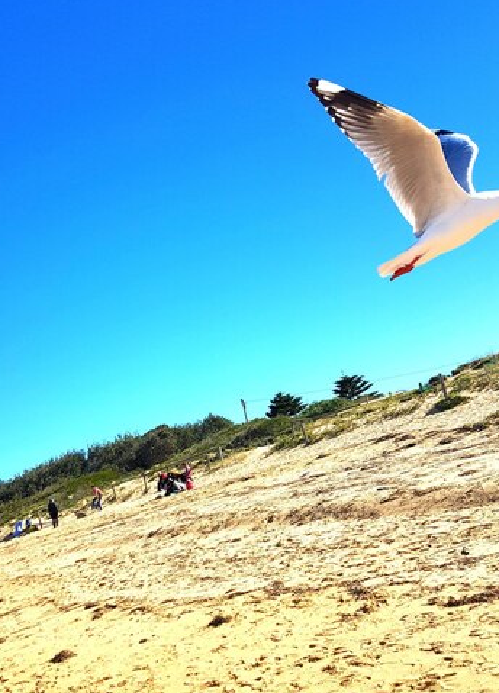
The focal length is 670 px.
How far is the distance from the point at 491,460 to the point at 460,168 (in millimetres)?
5680

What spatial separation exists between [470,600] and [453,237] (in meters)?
2.84

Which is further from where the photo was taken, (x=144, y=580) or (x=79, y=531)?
(x=79, y=531)

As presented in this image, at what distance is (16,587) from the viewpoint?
45.9ft

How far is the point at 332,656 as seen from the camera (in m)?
5.09

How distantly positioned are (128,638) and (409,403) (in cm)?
1700

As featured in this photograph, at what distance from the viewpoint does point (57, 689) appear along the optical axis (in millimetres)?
6263

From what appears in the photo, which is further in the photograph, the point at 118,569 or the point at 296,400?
the point at 296,400

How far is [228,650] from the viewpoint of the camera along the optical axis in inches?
233

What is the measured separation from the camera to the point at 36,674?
6.96 meters

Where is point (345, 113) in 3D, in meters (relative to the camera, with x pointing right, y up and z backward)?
(0.79, 1.92, -5.52)

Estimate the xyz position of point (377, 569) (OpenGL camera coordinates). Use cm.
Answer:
(133, -231, -697)

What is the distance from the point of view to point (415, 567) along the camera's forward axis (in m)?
6.64

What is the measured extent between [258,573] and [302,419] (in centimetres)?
2083

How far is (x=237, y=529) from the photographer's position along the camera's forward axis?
11.9m

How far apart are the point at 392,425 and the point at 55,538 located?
12328 mm

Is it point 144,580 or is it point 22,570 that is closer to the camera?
point 144,580

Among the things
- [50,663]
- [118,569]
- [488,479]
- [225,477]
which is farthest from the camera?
[225,477]

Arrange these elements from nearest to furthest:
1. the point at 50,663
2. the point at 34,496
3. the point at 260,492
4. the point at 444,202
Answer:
the point at 444,202 → the point at 50,663 → the point at 260,492 → the point at 34,496

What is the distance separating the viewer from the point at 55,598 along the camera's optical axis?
11072 millimetres

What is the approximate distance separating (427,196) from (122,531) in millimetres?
14912

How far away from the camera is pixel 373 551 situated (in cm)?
773

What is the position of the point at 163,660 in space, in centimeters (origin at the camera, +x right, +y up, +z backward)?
(-80, -291, -618)
